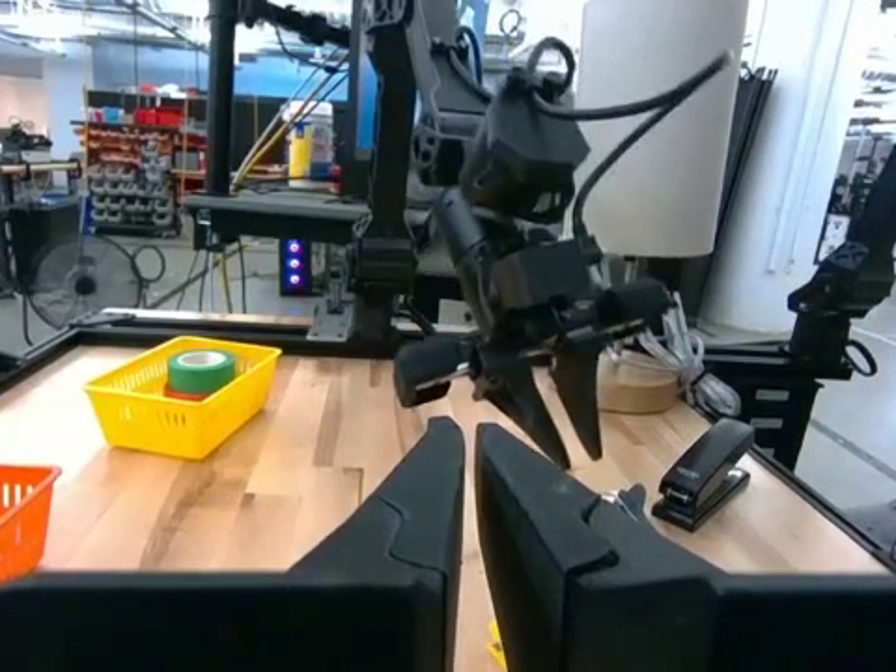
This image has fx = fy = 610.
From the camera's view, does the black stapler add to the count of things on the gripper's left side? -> No
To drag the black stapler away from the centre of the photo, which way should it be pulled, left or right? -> Right
